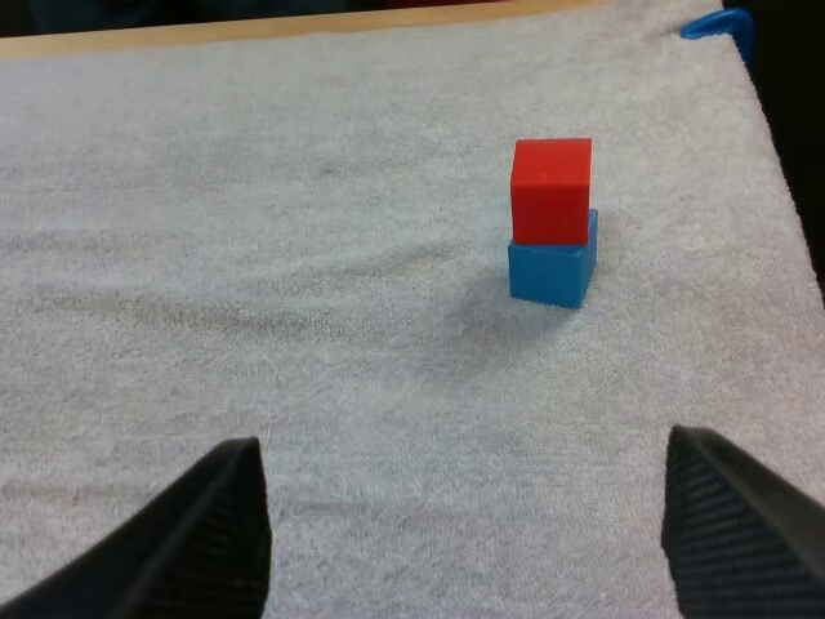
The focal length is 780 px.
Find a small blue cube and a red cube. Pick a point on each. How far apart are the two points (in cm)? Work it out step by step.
Small blue cube: pixel (548, 274), depth ≈ 42.3 cm
Red cube: pixel (551, 168), depth ≈ 39.8 cm
Gap in the image plane ≈ 5.2 cm
Depth gap = 42.3 − 39.8 = 2.5 cm
Distance = √(gap in the image plane² + depth gap²) = √(5.2² + 2.5²) = 5.8 cm
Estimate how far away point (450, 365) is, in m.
0.416
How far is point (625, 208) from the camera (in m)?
0.487
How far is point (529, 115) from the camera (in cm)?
56.7
